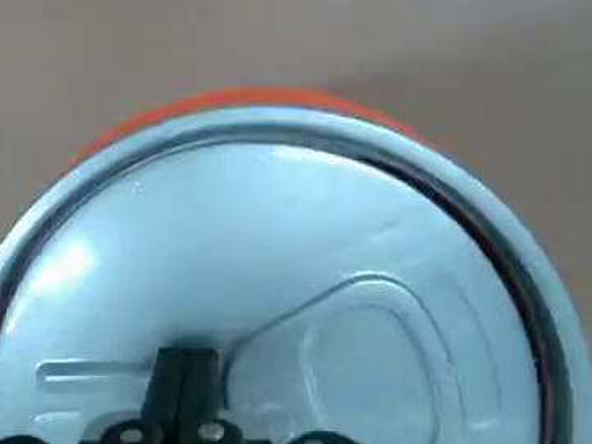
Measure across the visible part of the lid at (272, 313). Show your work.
Physical size: about 12.5 cm
Edges: (19, 273), (531, 354)
Size in pixels = sqrt((531 - 19)^2 + (354 - 273)^2) = 518 px
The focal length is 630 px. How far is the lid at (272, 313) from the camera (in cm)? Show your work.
Distance from the camera = focal length * physical size / size in pixels = 630 * 12.5 / 518 = 15.2 cm
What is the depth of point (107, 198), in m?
0.15
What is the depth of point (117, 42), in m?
0.37
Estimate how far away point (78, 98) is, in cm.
37.0
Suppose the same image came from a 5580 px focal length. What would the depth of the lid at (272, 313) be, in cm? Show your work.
Distance from the camera = focal length * physical size / size in pixels = 5580 * 12.5 / 518 = 134.7 cm
